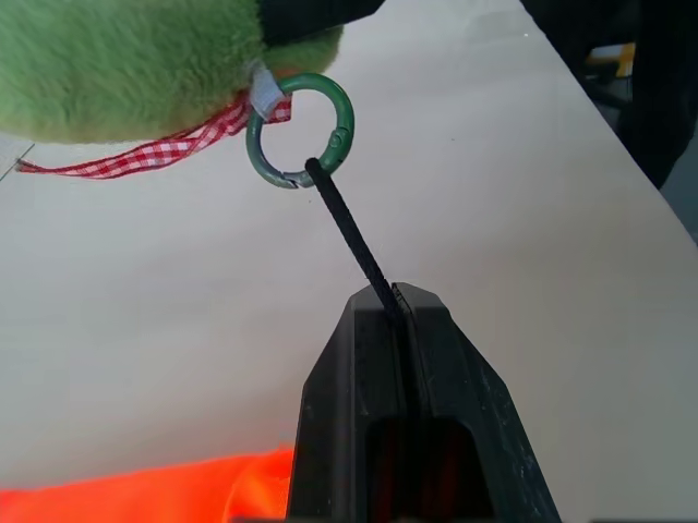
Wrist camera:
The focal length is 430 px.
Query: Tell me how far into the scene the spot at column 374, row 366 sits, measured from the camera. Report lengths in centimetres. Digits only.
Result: 6.7
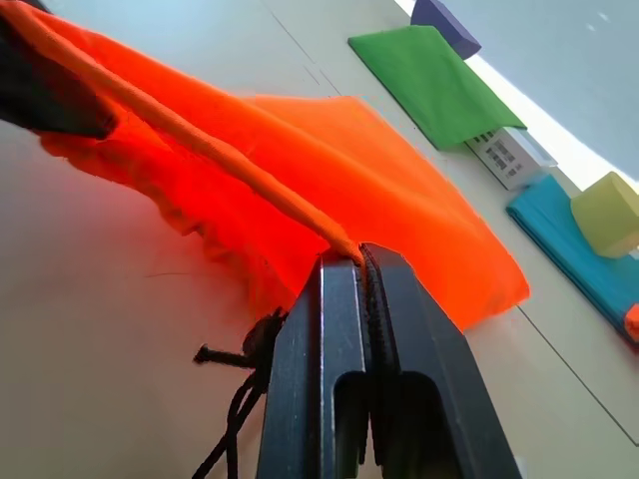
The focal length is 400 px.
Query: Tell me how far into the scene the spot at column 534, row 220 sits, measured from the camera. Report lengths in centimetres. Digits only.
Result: 39.6
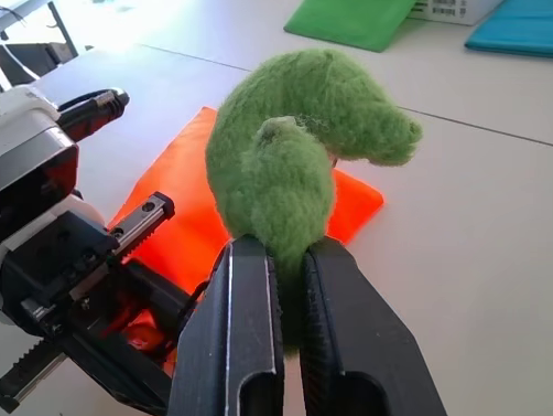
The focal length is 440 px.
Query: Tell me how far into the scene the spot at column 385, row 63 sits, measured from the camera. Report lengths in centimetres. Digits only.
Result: 42.9
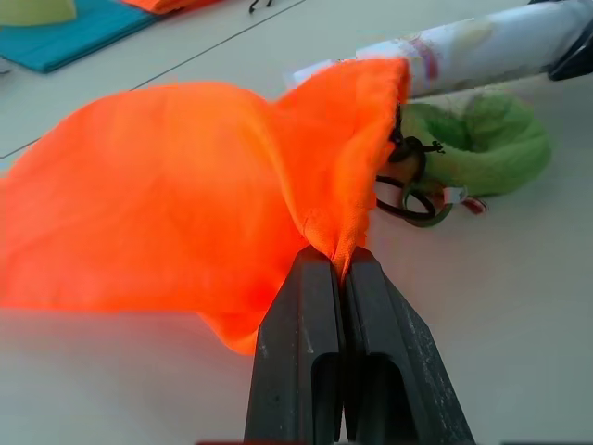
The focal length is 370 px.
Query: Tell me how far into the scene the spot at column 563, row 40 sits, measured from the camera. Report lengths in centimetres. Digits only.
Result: 19.5
